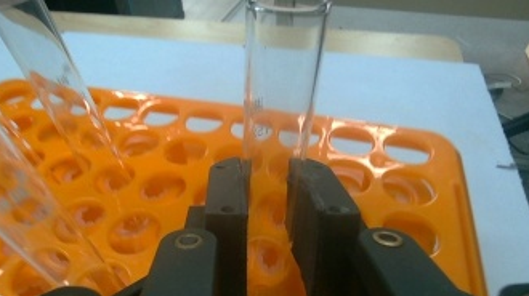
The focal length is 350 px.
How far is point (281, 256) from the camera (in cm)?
8.5
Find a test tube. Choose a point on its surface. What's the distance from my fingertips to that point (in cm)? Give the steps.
Where the fingertips would meet: pixel (269, 212), depth ≈ 11.2 cm
Test tube: pixel (21, 16), depth ≈ 9.3 cm
Forward = object depth - fingertip depth = 9.3 - 11.2 = -1.9 cm
Right of the fingertips ≈ -6.8 cm
Down from the fingertips ≈ -5.4 cm
Total distance = sqrt(forward^2 + right^2 + down^2) = sqrt((-1.9)^2 + (-6.8)^2 + (-5.4)^2) = 8.9 cm
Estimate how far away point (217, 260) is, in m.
0.07
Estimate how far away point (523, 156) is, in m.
1.19
